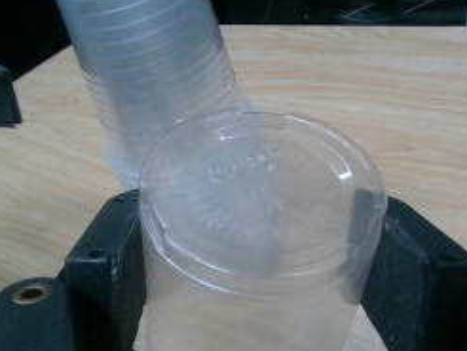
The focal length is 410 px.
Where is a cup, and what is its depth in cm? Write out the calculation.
Location: (264, 200)
Edge pixels: (148, 269), (368, 272)
Apparent size = sqrt((368 - 148)^2 + (272 - 269)^2) = 220 px
Physical size ≈ 4.6 cm
Distance = focal length * physical size / apparent size = 410 * 4.6 / 220 = 8.6 cm
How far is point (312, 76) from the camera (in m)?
0.378
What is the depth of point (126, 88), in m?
0.152
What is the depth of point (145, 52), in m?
0.141
